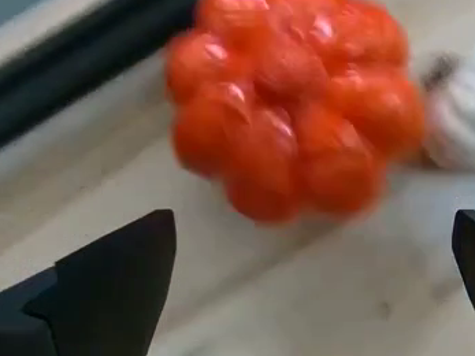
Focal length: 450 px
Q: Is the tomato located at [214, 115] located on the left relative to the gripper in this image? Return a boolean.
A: true
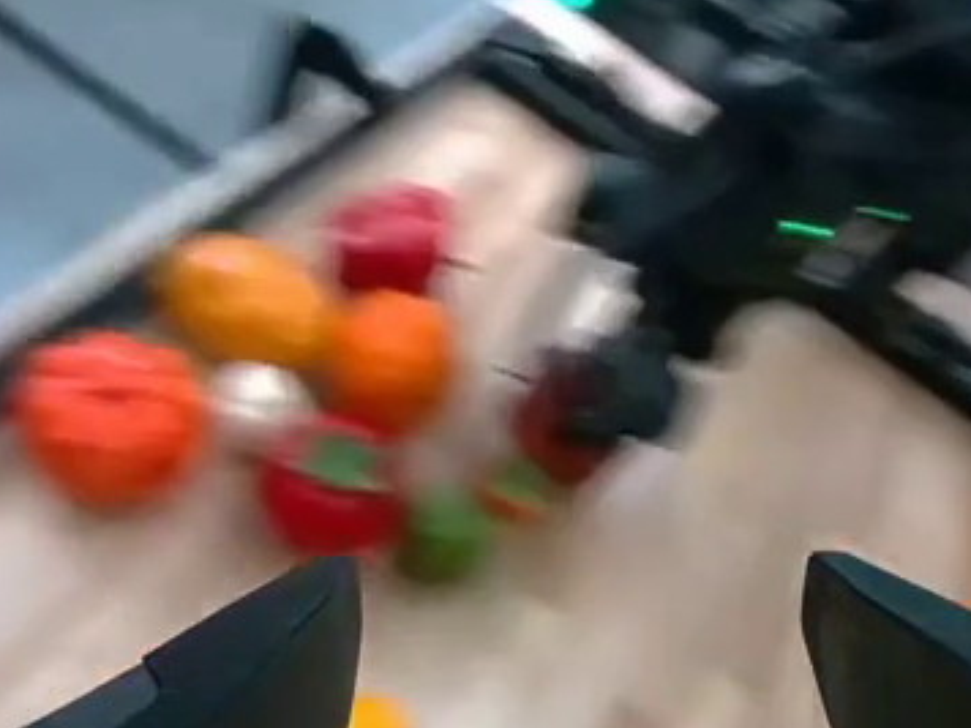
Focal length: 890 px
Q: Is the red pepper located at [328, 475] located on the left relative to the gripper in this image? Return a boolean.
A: true
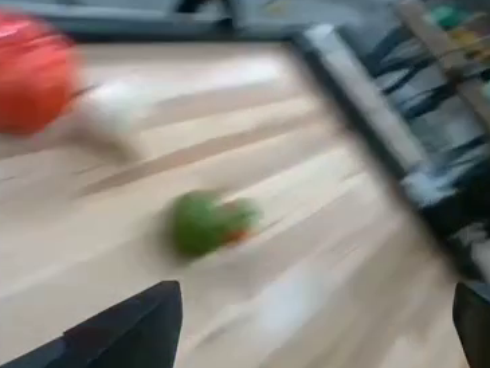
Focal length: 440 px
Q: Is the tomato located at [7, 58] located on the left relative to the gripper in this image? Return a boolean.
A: true
